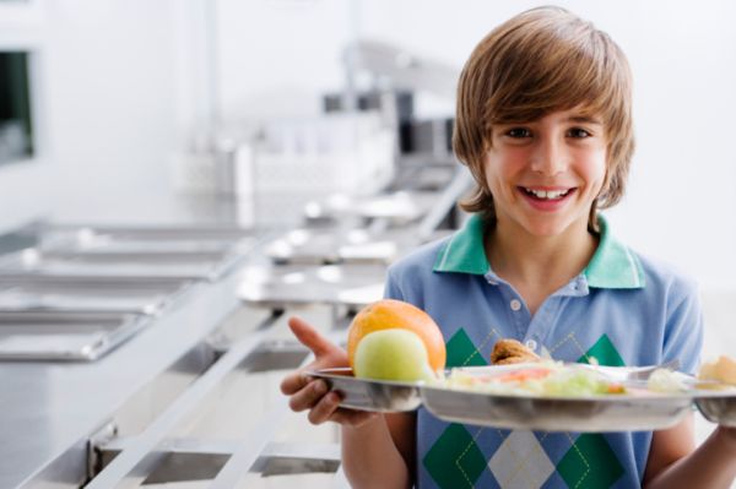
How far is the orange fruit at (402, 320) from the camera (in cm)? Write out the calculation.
Edge pixels: (347, 340), (444, 340)
Real size ≈ 8.3 cm
Size in the image = 444 - 347 = 97 px
Focal length ≈ 1500 px
Distance from the camera = focal length × real size / size in the image = 1500 × 8.3 / 97 = 128.4 cm
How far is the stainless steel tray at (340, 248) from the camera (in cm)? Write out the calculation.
Edge pixels: (268, 247), (399, 247)
Real size ≈ 22.5 cm
Size in the image = 399 - 268 = 131 px
Distance from the camera = focal length × real size / size in the image = 1500 × 22.5 / 131 = 257.6 cm
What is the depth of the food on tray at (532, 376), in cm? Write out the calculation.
Edge pixels: (439, 383), (624, 383)
Real size ≈ 14.5 cm
Size in the image = 624 - 439 = 185 px
Distance from the camera = focal length × real size / size in the image = 1500 × 14.5 / 185 = 117.6 cm
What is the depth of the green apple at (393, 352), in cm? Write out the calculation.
Edge pixels: (353, 371), (434, 371)
Real size ≈ 6.6 cm
Size in the image = 434 - 353 = 81 px
Distance from the camera = focal length × real size / size in the image = 1500 × 6.6 / 81 = 122.2 cm
